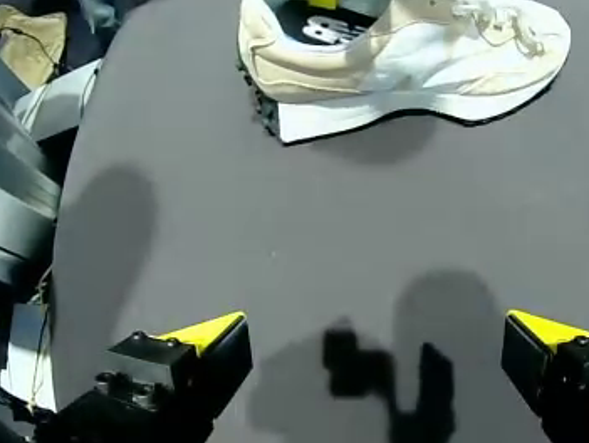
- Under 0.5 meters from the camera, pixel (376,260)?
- yes
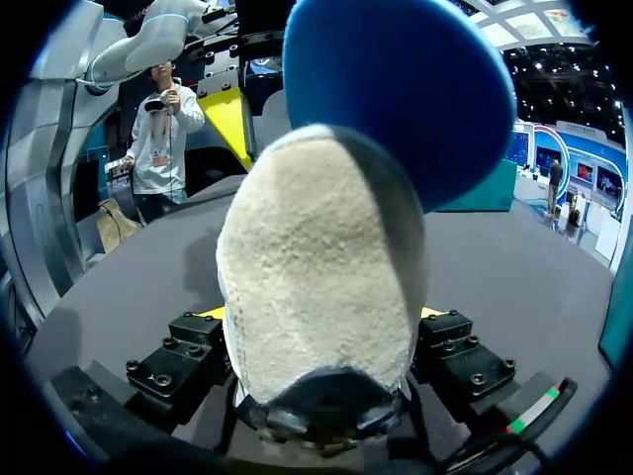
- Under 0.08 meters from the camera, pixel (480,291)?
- no
